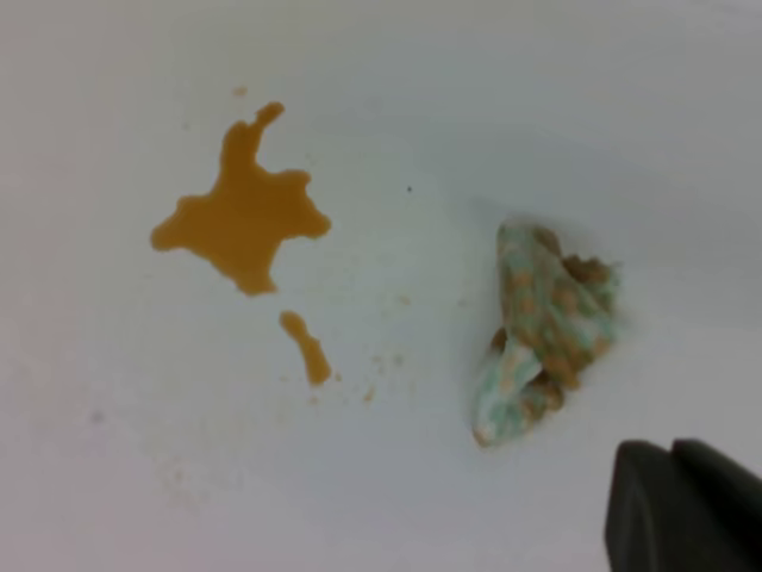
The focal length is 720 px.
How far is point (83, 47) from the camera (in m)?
0.474
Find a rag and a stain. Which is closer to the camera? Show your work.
Rag: pixel (542, 328), depth ~ 36.5 cm
Stain: pixel (244, 215), depth ~ 43.2 cm
Comparison: 36.5 < 43.2
Closer to the camera: rag
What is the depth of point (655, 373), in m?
0.387
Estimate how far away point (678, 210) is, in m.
0.425
